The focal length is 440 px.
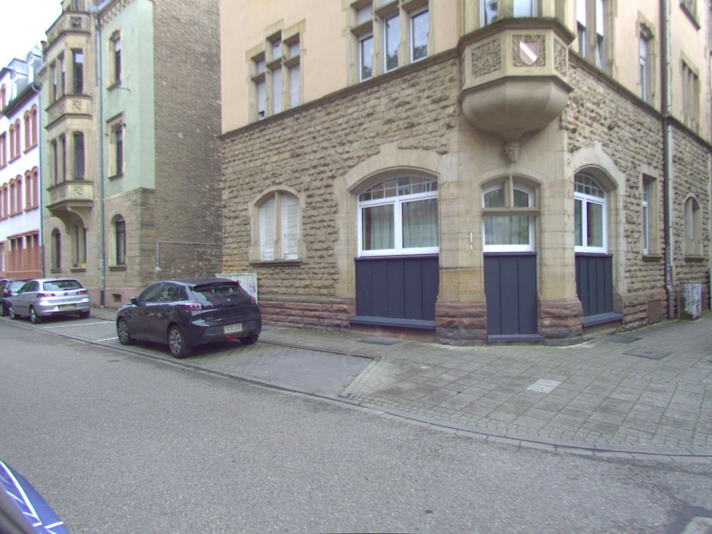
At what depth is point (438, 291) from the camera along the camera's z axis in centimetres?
860

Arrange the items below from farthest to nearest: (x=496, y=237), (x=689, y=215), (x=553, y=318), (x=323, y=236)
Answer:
(x=689, y=215) → (x=323, y=236) → (x=496, y=237) → (x=553, y=318)

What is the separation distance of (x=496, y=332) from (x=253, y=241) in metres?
7.09

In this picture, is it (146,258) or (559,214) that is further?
(146,258)

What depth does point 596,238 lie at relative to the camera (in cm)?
1017

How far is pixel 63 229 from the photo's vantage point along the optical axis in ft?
72.9

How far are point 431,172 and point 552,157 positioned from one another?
2217mm

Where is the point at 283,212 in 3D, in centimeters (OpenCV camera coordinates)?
(-189, -140, 1171)

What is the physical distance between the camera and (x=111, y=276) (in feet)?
61.9

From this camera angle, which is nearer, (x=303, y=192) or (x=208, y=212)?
(x=303, y=192)

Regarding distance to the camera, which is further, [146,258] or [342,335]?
[146,258]

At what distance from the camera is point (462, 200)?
8120 millimetres

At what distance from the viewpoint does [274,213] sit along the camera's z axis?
11989mm

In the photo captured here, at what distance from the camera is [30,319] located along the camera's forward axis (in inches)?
593

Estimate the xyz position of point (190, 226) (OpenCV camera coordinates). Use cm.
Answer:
(-676, -162, 1845)

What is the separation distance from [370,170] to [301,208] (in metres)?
2.27

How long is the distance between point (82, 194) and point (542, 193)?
754 inches

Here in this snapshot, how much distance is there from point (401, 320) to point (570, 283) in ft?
10.8

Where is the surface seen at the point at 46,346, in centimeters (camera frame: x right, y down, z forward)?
(-715, 180, 1050)

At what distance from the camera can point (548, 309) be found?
315 inches

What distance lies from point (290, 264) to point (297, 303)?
3.23 feet

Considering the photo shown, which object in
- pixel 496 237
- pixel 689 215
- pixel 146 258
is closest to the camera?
pixel 496 237

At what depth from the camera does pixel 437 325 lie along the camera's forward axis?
27.3 feet
